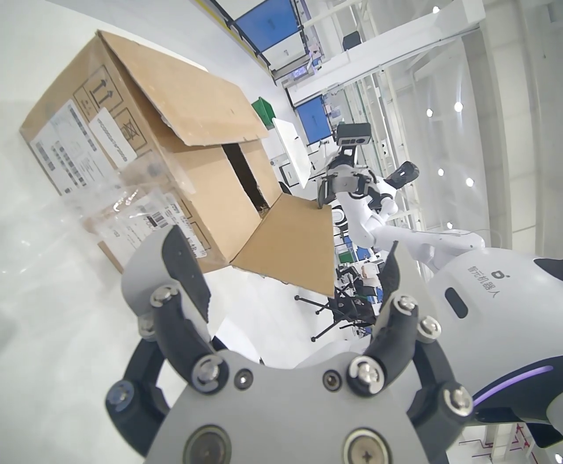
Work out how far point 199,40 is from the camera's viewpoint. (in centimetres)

From the lens, point 199,40 is about 206.4 centimetres away.

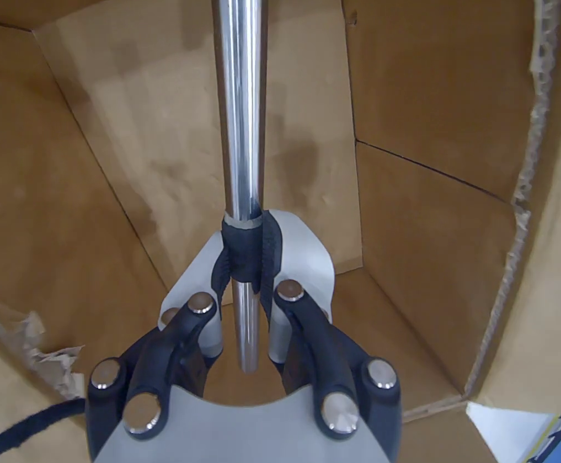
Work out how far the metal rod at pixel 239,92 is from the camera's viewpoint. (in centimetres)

From the lens, the metal rod at pixel 239,92 is about 8.3 centimetres away.

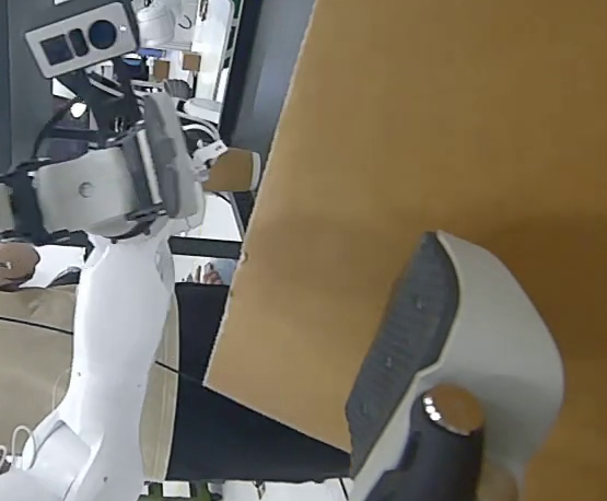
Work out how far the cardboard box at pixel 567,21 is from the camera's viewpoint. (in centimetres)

From the lens, the cardboard box at pixel 567,21 is about 9.0 centimetres away.

